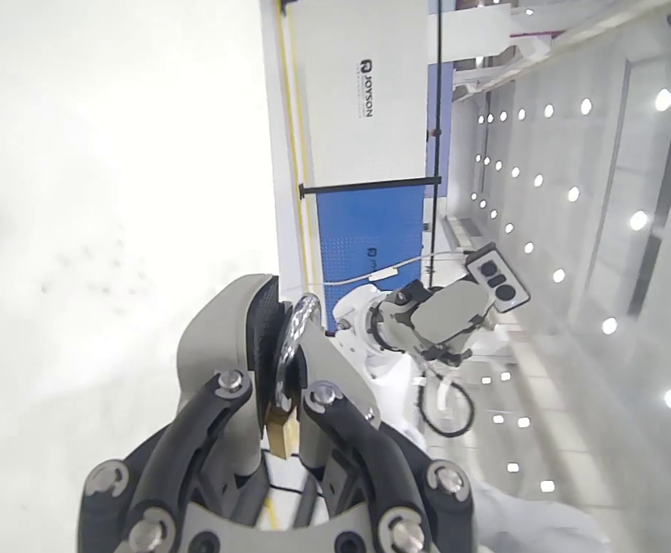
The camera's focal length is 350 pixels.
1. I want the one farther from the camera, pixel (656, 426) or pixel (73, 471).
pixel (656, 426)
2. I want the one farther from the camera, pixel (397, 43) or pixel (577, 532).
pixel (397, 43)
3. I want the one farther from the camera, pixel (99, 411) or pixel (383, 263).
pixel (383, 263)
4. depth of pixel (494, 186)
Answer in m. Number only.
8.66
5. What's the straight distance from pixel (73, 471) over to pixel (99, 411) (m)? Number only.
0.05
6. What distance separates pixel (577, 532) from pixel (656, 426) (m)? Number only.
6.86
